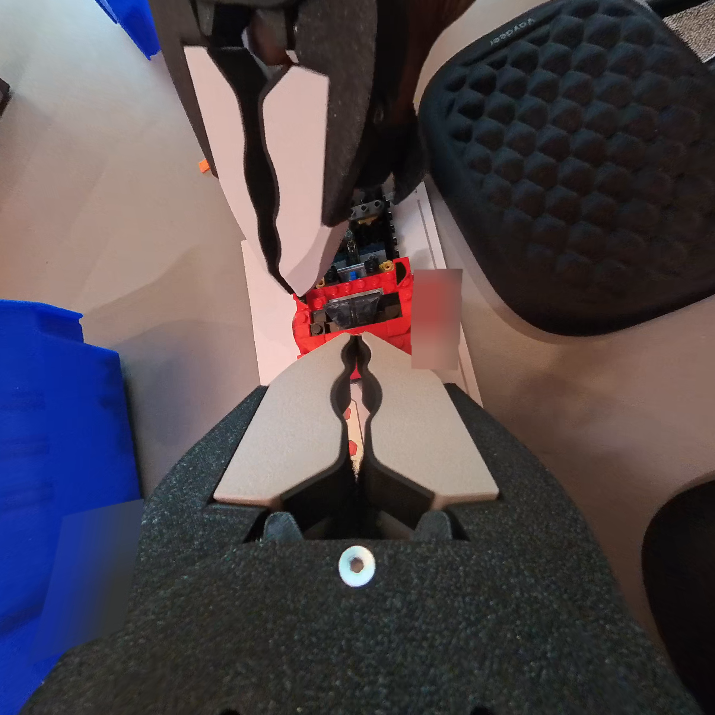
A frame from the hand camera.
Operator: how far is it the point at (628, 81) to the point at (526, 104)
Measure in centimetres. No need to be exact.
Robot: approx. 5 cm
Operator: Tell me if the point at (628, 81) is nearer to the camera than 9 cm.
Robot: no
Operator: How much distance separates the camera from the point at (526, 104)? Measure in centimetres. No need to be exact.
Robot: approx. 16 cm
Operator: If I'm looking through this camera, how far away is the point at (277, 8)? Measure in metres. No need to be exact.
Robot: approx. 0.08 m
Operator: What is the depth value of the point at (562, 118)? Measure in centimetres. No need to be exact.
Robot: approx. 15 cm
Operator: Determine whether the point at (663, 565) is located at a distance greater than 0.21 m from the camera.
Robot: no
